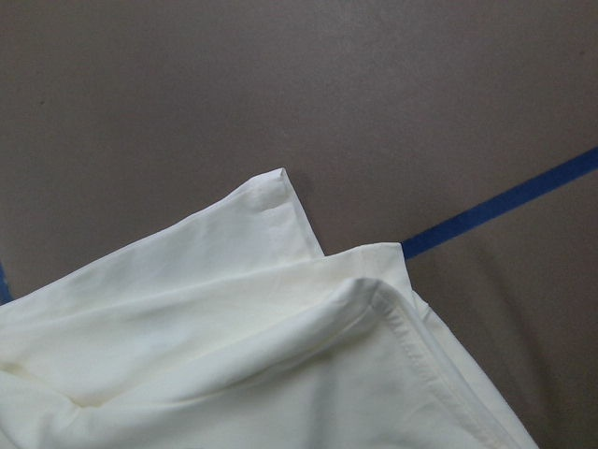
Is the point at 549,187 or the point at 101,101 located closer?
the point at 549,187

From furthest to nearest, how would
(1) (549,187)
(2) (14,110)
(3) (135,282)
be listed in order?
(2) (14,110)
(3) (135,282)
(1) (549,187)

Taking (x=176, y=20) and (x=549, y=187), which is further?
(x=176, y=20)

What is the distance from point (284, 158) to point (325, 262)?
2.53 inches

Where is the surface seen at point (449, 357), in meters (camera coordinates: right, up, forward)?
(0.074, -0.067, 0.215)

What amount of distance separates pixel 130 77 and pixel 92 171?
2.47 inches

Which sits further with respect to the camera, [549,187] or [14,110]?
[14,110]

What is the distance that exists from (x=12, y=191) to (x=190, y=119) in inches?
4.97

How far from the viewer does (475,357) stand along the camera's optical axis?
0.723ft

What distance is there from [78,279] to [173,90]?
12.7 cm

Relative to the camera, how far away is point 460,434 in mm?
212

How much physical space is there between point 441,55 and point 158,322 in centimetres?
21.7

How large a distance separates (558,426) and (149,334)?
0.22 meters

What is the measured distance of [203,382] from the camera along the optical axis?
236 millimetres

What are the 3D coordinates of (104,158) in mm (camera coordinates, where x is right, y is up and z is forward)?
(-120, 40, 265)

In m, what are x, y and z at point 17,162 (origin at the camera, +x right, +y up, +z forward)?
(-0.181, 0.039, 0.276)

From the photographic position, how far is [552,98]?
0.735 feet

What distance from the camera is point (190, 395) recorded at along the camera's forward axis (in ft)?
0.77

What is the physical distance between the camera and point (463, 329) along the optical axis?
22.3 cm

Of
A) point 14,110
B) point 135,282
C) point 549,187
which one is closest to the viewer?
point 549,187

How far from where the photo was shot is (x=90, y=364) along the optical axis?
0.829ft

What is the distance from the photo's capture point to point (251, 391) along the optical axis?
231 mm

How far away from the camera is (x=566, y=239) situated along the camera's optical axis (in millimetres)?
218
